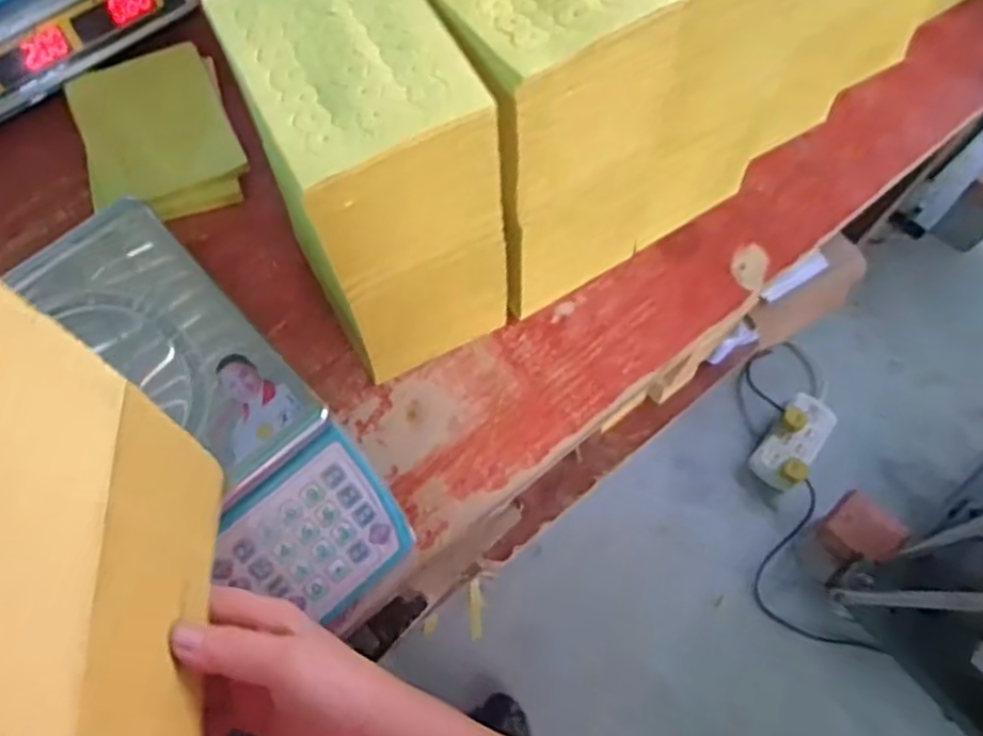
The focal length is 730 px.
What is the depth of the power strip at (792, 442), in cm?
146.8
